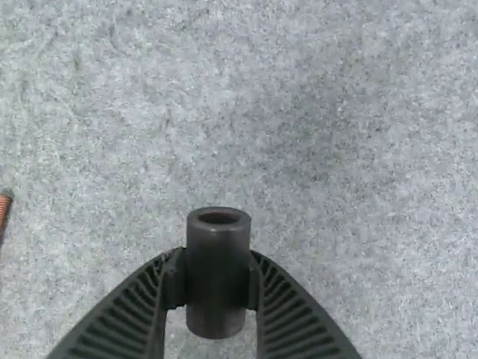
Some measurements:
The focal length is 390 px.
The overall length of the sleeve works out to 44 mm.
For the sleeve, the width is 20 mm.
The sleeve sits 119 mm from the camera.
